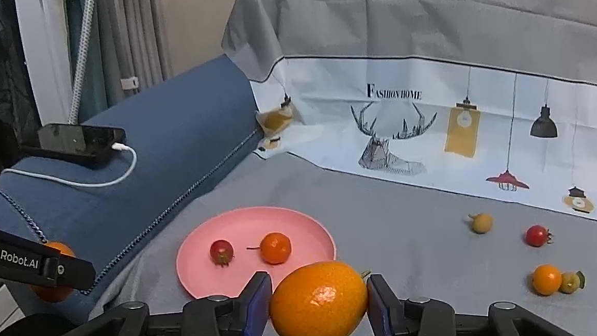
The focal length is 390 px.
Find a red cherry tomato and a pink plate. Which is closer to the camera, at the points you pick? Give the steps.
Red cherry tomato: pixel (536, 236), depth ≈ 48.5 cm
Pink plate: pixel (244, 226), depth ≈ 54.0 cm
Comparison: 48.5 < 54.0
Answer: red cherry tomato
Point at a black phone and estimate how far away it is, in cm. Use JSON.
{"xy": [84, 145], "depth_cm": 42.4}
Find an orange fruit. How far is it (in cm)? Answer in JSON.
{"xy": [316, 308], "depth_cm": 11.7}
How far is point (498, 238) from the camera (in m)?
0.515
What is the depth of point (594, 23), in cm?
58.4
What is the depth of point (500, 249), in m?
0.496
